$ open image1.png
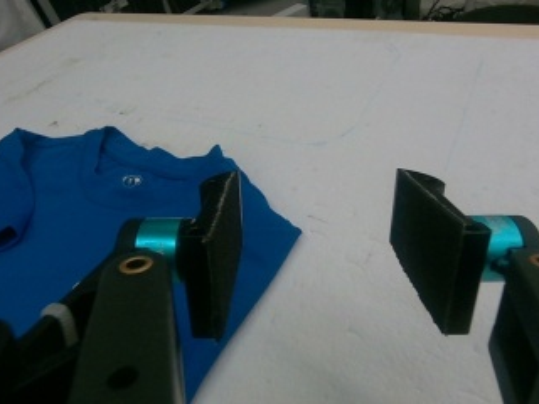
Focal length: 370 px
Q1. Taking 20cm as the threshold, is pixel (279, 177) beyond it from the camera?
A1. Yes.

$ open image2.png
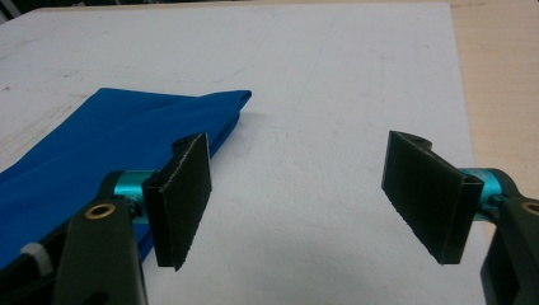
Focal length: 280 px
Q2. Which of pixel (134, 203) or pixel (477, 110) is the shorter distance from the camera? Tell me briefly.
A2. It looks like pixel (134, 203) is nearer.

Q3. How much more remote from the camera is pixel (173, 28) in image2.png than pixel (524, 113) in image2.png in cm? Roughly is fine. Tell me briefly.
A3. Just about 19cm.

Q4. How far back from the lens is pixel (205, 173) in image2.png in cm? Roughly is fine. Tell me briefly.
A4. The camera is 10cm from pixel (205, 173) in image2.png.

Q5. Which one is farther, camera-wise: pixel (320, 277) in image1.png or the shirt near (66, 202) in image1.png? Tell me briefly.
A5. Probably the shirt near (66, 202) in image1.png.

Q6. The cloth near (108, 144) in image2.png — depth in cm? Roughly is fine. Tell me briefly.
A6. 22cm.

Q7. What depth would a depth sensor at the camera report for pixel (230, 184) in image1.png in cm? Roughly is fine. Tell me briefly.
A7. Roughly 11cm from the viewpoint.

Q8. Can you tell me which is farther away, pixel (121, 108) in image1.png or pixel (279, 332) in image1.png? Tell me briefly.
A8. The more distant is pixel (121, 108) in image1.png.

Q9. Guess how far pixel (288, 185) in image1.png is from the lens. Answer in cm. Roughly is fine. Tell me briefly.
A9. Roughly 25cm.

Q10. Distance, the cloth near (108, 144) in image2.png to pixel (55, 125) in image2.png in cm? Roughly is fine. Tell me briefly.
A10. Estimated: 9cm.

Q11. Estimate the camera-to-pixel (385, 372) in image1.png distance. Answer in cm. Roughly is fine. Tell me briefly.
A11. About 15cm.

